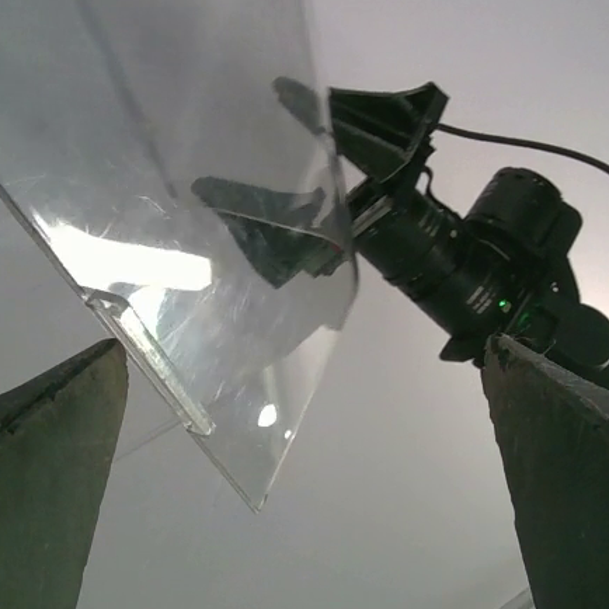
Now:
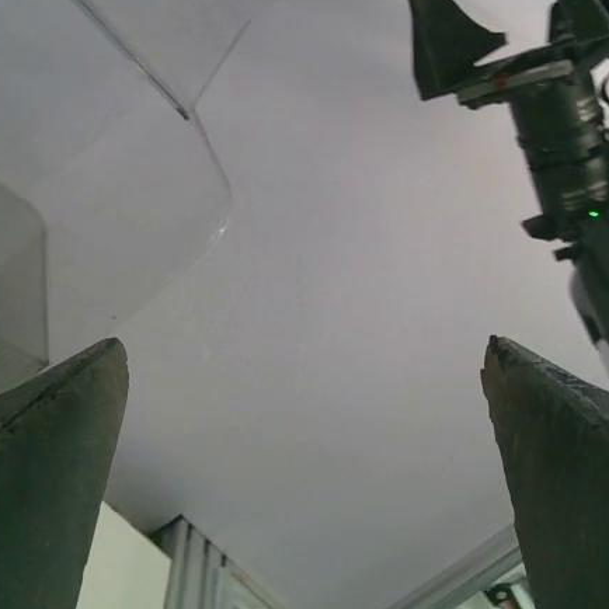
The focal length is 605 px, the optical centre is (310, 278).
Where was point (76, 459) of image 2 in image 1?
on the gripper
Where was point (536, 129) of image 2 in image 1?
moved
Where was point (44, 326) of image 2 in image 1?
out of view
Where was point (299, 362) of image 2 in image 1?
[211, 491]
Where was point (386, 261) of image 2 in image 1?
[328, 383]
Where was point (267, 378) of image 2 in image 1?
[169, 508]
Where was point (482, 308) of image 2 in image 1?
[411, 441]
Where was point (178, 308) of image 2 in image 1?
hidden
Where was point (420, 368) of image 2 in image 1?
[339, 503]
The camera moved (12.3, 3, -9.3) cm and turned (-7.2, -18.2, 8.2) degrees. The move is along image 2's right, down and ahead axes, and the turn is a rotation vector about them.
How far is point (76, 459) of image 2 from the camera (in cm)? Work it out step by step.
Match in image 1: it moves with the camera, so can't triangulate
Depth by eye ~ 11.6 cm
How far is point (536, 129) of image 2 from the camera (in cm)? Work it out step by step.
Match in image 1: it moved, so can't triangulate
Depth by eye ~ 39.7 cm
